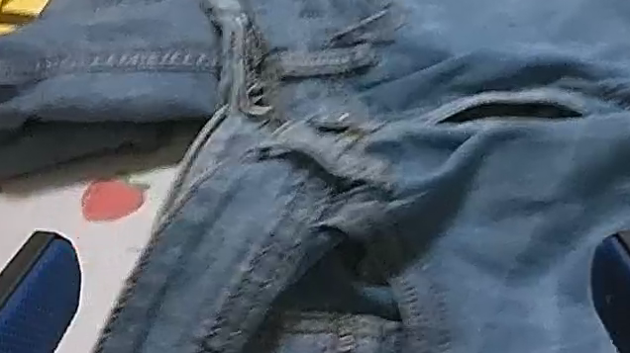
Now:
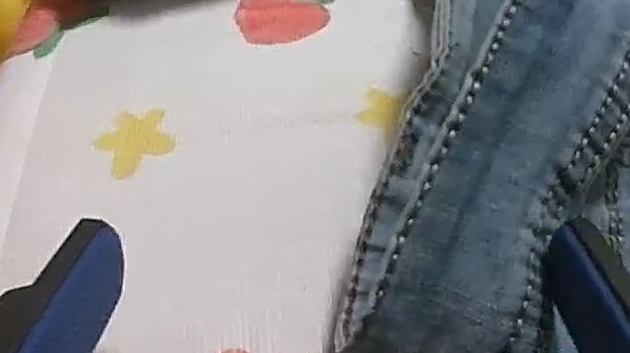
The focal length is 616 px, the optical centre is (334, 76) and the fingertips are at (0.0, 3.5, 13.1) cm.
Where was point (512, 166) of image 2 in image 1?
[160, 338]
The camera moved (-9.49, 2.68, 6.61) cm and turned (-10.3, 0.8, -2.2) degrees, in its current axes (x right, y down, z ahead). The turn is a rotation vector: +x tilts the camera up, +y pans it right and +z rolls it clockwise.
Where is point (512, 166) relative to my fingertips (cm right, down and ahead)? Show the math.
Same point in image 1: (160, 338)
Lens distortion: too large to triangulate
Estimated depth ≈ 12.2 cm
Right of the camera ≈ 3.7 cm
Down from the camera ≈ 1.9 cm
From the fingertips = (right, down, depth) − fingertips = (3.7, 1.9, 12.2) − (0.0, 3.5, 13.1) = (3.7, -1.6, -0.9) cm
Between the fingers? no
